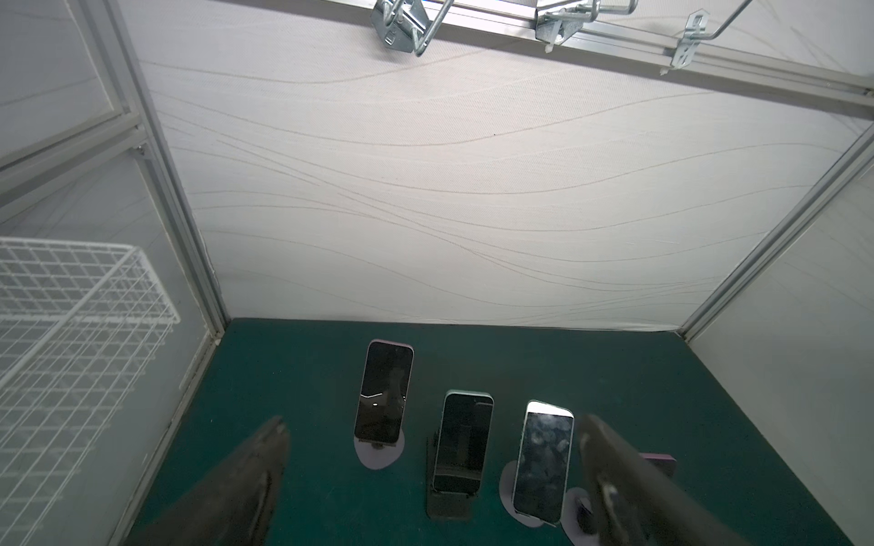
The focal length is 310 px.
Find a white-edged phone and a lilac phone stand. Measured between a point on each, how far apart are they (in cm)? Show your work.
White-edged phone: pixel (380, 399), depth ~ 47.5 cm
Lilac phone stand: pixel (374, 457), depth ~ 51.0 cm
Offset in the image plane ~ 10.7 cm
Depth offset = 51.0 - 47.5 = 3.5 cm
Distance = sqrt(offset in the image plane**2 + depth offset**2) = sqrt(10.7**2 + 3.5**2) = 11.3 cm
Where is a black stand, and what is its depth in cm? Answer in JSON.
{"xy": [447, 507], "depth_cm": 47.1}
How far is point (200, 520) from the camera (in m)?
0.061
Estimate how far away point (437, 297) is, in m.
0.701
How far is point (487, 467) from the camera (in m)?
0.528
